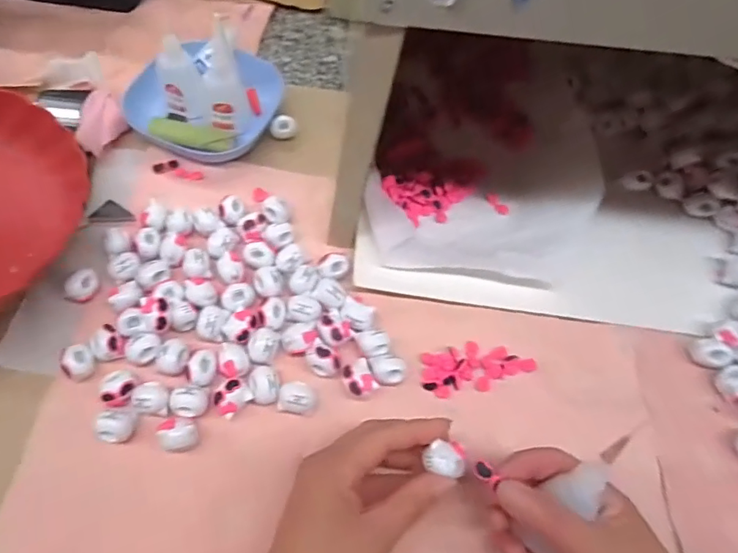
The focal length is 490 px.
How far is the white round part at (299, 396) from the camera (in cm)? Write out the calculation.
Endpoints: (277, 398), (316, 398)
Real size: about 2.8 cm
Apparent size = 316 - 277 = 39 px
Depth = focal length * real size / apparent size = 490 * 2.8 / 39 = 35.2 cm
